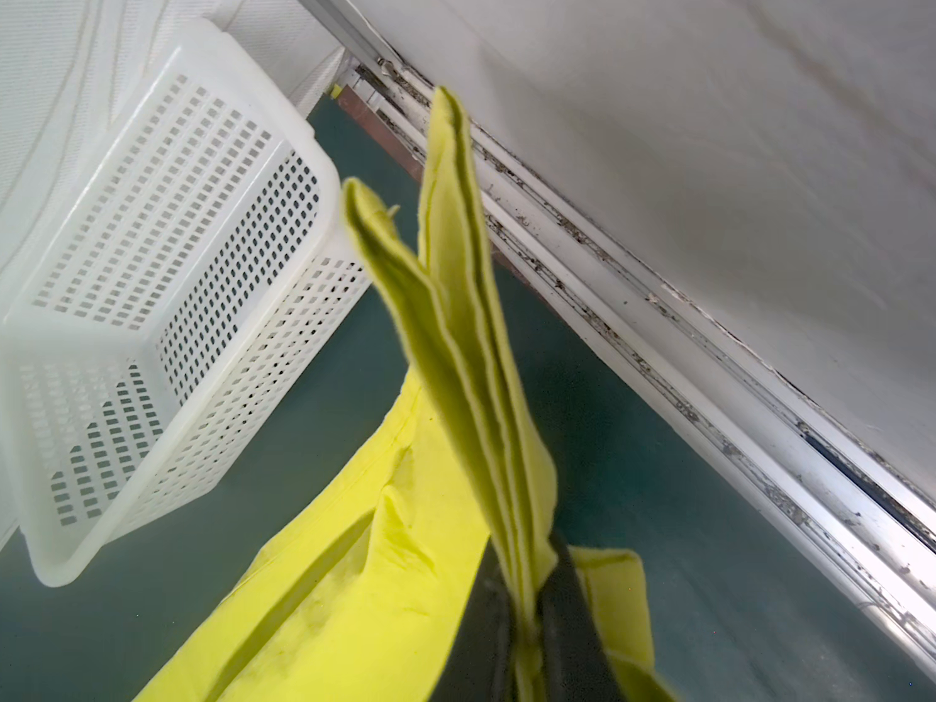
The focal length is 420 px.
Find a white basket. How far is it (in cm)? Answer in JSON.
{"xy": [192, 287], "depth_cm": 45.7}
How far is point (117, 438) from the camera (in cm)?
38.2
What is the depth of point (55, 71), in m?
0.32
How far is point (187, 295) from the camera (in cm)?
45.8
